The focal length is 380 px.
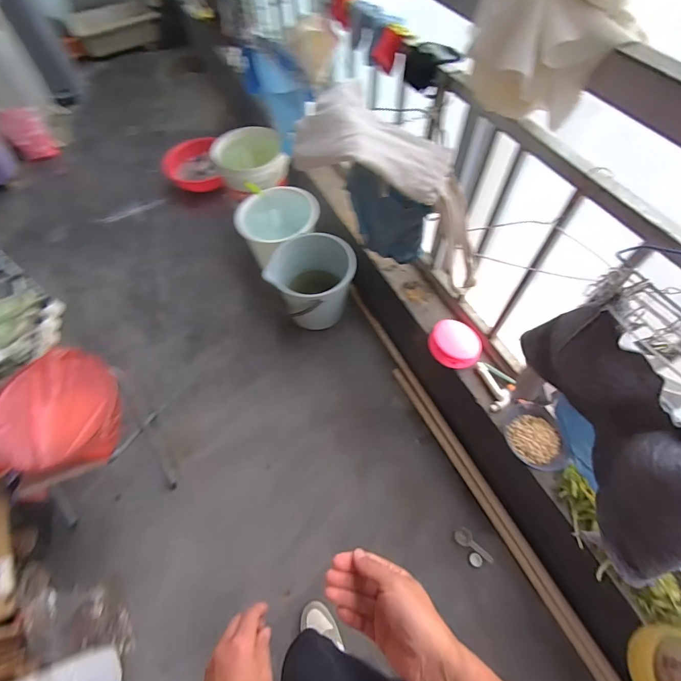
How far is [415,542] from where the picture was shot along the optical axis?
3.792 feet

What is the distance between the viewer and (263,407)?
129.6 cm

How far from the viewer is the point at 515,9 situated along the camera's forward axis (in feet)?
1.654

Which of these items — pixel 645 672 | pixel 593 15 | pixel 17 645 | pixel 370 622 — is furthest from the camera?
pixel 17 645

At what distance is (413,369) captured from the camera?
142.5 cm

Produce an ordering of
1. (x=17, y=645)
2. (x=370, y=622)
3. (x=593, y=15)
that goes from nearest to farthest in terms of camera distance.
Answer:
(x=370, y=622) < (x=593, y=15) < (x=17, y=645)

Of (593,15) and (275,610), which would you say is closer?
(593,15)

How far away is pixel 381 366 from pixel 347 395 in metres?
0.166

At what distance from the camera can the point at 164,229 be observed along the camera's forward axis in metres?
1.820

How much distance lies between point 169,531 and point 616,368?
1205 mm

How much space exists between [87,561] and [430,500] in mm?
1006

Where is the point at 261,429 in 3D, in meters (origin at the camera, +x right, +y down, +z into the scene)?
(-0.263, 0.290, 1.270)

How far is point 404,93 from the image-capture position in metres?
0.891

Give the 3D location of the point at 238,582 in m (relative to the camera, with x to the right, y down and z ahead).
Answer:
(-0.281, 0.659, 1.082)

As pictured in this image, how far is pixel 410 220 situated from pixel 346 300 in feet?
2.256

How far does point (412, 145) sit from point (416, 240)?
25.8cm

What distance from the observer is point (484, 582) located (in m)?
1.090

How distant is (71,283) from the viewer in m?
1.637

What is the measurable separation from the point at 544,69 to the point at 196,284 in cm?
141.0

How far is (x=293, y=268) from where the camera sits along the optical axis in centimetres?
133.7

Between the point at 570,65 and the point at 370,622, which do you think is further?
the point at 570,65

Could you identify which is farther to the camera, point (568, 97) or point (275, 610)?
point (275, 610)

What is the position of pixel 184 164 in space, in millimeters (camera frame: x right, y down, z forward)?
(-770, -873, 1808)
